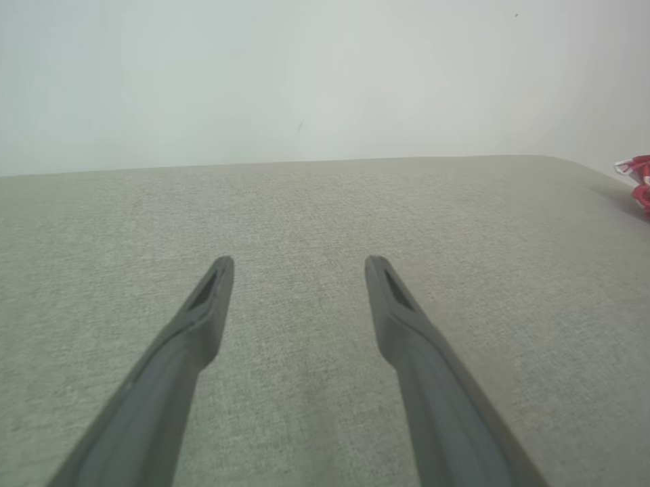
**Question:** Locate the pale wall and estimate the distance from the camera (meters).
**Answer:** x=267, y=81, 0.493 m

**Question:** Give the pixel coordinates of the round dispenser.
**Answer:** not in view

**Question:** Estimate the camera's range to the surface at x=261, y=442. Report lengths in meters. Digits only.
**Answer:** 0.127

